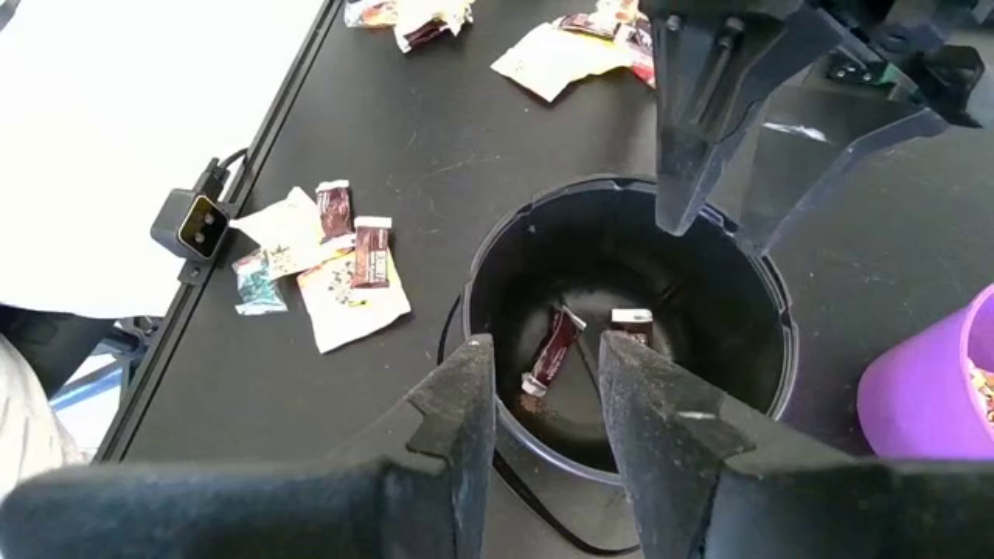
Right now, the black bowl near (578, 250) is 270 mm from the gripper tips.
